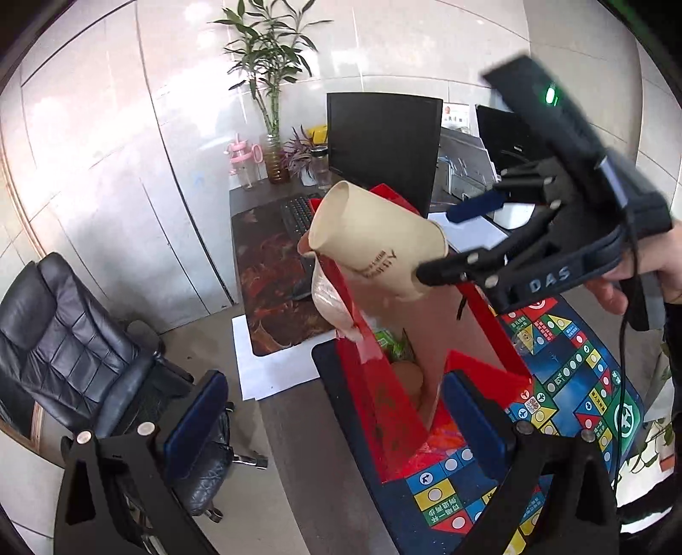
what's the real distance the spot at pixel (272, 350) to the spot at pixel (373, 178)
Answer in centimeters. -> That's roughly 52.1cm.
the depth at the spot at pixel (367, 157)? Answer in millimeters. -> Estimated at 661mm.
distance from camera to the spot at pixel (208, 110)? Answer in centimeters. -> Close to 85.6cm.
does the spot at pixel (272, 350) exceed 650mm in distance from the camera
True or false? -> False
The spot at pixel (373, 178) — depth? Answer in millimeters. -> The spot at pixel (373, 178) sits about 673mm away.
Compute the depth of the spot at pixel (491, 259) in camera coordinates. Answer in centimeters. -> Around 12.0cm.
